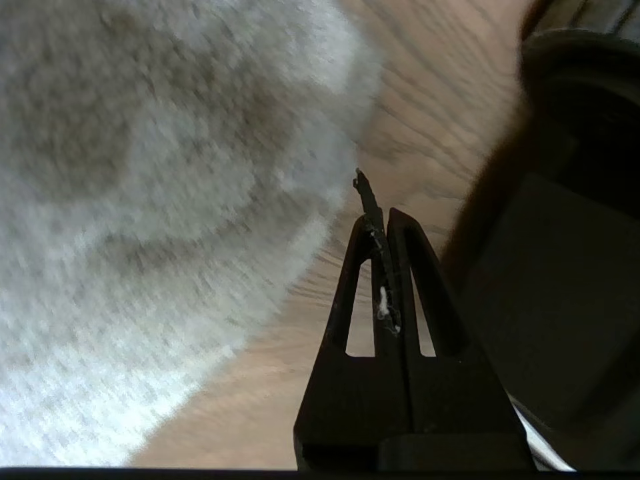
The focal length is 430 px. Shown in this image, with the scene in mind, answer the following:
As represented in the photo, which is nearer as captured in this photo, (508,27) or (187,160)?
(187,160)

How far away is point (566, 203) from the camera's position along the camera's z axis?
287 millimetres

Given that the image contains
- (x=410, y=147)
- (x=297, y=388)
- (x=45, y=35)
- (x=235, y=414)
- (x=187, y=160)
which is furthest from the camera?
(x=297, y=388)

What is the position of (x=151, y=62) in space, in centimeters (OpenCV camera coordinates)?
(-4.9, -5.2, 13.0)

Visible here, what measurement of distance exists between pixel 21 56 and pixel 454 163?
0.849 ft

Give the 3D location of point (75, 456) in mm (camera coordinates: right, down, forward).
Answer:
(-104, 93, 192)

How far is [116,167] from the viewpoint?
140 millimetres

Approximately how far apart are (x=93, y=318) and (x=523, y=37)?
291 mm

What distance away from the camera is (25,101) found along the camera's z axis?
11.3cm

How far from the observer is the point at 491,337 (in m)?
0.31

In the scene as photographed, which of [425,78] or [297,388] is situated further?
[297,388]

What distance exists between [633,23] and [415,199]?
15.0cm

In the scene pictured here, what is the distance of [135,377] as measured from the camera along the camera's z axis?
7.53 inches

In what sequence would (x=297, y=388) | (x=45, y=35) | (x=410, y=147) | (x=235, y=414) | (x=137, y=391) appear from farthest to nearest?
(x=297, y=388) > (x=235, y=414) > (x=410, y=147) > (x=137, y=391) > (x=45, y=35)

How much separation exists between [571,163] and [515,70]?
0.253 ft

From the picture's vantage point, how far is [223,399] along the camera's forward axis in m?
0.27

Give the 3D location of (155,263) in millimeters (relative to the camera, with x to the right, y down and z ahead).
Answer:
(-61, 9, 167)

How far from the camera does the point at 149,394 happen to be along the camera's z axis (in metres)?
0.20

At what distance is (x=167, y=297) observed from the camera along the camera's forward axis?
0.18m

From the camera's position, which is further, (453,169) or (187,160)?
(453,169)

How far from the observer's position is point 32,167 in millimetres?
122

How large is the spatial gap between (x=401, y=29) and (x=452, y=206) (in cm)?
16.3

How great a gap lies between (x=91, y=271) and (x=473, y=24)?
9.13 inches
